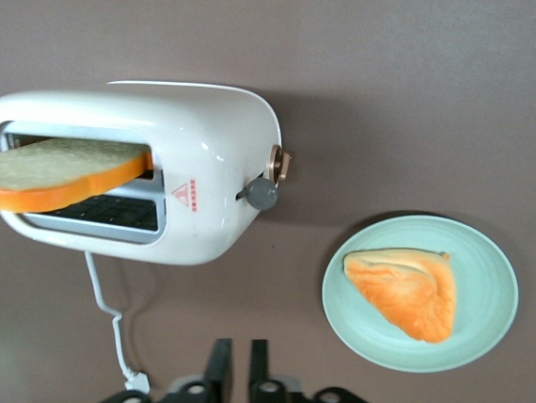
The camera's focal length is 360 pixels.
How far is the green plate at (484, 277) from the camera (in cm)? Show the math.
Actual size ≈ 20.1 cm
Edge pixels: (323, 293), (517, 293)
Apparent size = 517 - 323 = 194 px
Distance = focal length * actual size / apparent size = 360 * 20.1 / 194 = 37.3 cm
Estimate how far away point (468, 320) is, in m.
0.403
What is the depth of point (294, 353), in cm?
49.2
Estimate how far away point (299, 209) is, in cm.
41.3
